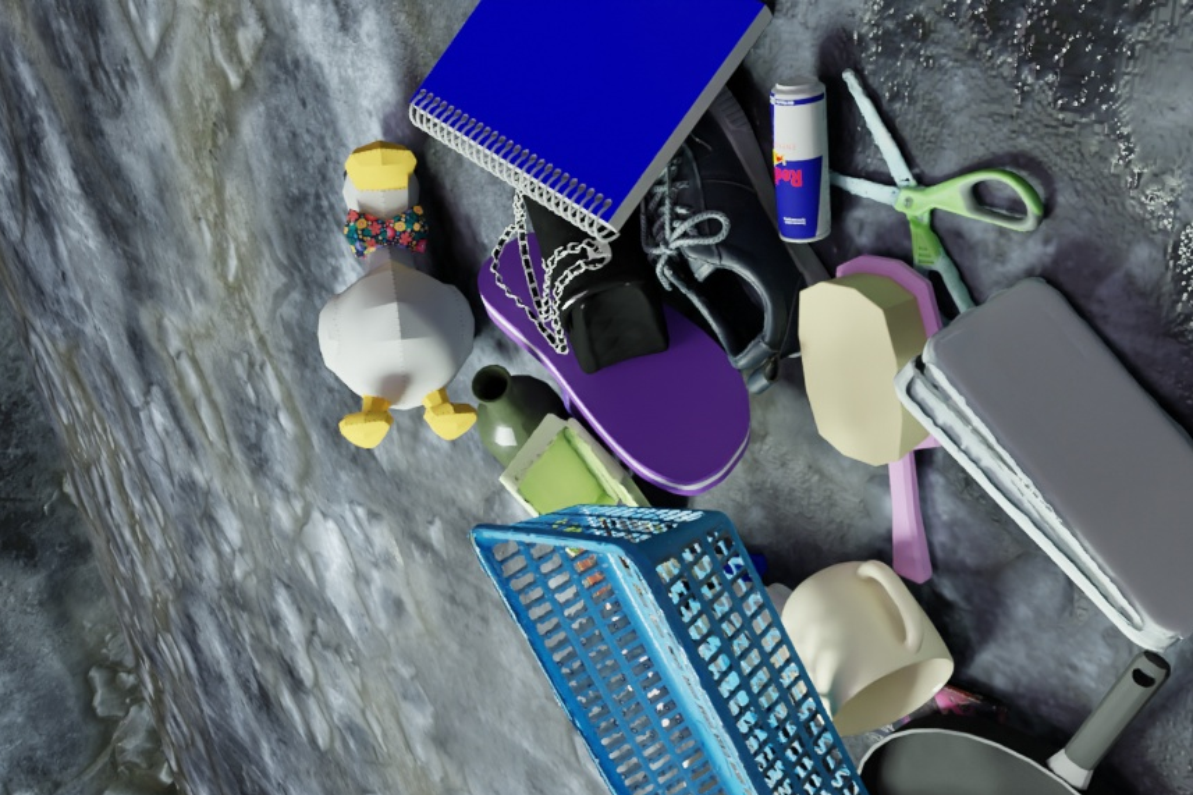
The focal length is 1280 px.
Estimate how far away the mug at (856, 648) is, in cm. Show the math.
Opposite edges: (829, 567), (906, 717)
Real size across the line of sight ~ 11.6 cm
Size in the image = sqrt((906 - 829)**2 + (717 - 567)**2) = 169 px
Depth = focal length * real size / size in the image = 1280 * 11.6 / 169 = 87.9 cm
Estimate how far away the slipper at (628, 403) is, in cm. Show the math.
Opposite edges: (506, 242), (734, 469)
Real size across the line of sight ~ 24.5 cm
Size in the image = sqrt((734 - 506)**2 + (469 - 242)**2) = 322 px
Depth = focal length * real size / size in the image = 1280 * 24.5 / 322 = 97.4 cm
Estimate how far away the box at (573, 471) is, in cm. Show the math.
Opposite edges: (545, 415), (638, 508)
Real size across the line of sight ~ 10.5 cm
Size in the image = sqrt((638 - 545)**2 + (508 - 415)**2) = 132 px
Depth = focal length * real size / size in the image = 1280 * 10.5 / 132 = 101.8 cm
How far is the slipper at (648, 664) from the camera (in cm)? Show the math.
Opposite edges: (639, 581), (663, 730)
Real size across the line of sight ~ 13.2 cm
Size in the image = sqrt((663 - 639)**2 + (730 - 581)**2) = 151 px
Depth = focal length * real size / size in the image = 1280 * 13.2 / 151 = 111.9 cm
